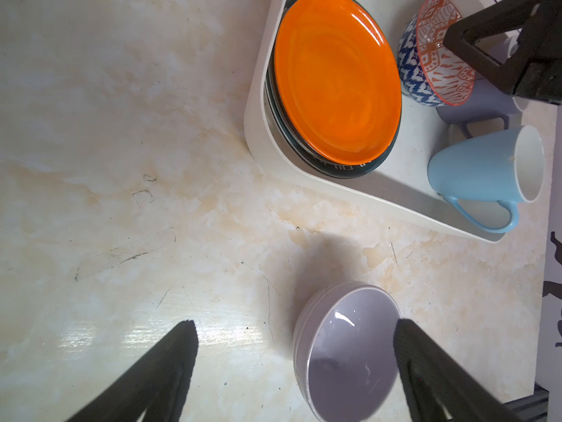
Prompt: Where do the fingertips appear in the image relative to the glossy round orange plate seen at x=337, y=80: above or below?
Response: Below.

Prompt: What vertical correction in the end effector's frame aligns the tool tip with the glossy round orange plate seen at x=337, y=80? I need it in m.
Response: 0.085 meters up.

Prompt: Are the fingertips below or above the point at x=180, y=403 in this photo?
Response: Above.

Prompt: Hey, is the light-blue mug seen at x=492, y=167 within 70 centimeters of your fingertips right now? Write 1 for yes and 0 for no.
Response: 1

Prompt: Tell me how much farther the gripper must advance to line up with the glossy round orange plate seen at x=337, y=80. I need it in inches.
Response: 7.9 inches.

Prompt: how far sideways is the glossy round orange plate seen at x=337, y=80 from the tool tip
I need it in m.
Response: 0.049 meters to the right.

